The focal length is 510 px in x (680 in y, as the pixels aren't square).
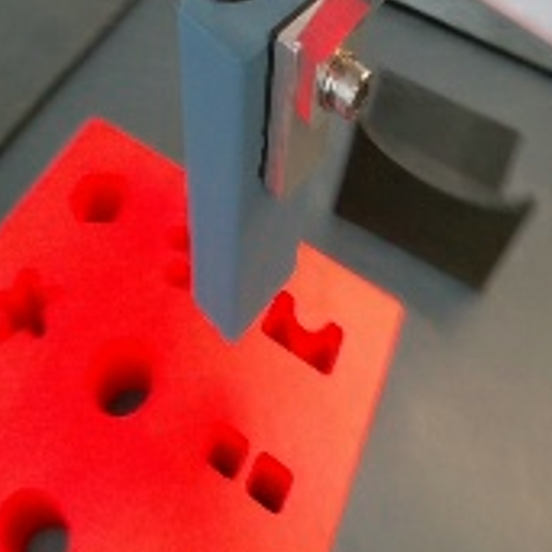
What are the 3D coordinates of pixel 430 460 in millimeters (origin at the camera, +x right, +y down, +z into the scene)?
(94, 84, 323)

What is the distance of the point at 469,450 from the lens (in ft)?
1.079

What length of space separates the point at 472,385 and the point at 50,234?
0.281 metres

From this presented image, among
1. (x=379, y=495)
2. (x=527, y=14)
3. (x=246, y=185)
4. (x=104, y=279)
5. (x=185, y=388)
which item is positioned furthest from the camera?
(x=379, y=495)

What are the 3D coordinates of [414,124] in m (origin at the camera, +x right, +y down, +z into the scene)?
(0.114, -0.095, 0.425)

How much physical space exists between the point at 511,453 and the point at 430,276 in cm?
10.3

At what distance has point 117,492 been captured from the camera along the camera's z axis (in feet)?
0.781

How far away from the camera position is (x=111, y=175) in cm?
32.3

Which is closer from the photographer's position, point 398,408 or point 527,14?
point 527,14

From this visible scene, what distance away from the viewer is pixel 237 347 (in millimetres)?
280

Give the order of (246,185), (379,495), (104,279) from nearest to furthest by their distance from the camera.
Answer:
1. (246,185)
2. (104,279)
3. (379,495)

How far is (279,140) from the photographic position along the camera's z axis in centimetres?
13.3

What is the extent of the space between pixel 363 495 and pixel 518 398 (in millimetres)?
122

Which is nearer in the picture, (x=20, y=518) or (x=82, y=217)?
(x=20, y=518)

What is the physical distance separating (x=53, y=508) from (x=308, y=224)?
9.07 inches

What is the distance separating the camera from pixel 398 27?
518 millimetres

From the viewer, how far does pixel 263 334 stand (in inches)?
11.28

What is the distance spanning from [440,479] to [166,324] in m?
0.179

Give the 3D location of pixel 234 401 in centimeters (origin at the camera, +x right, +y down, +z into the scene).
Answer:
(-2.2, 4.9, 26.6)

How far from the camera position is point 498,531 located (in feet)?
1.017

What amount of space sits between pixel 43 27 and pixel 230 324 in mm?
328

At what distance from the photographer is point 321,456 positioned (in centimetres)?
26.1

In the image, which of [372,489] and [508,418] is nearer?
[372,489]
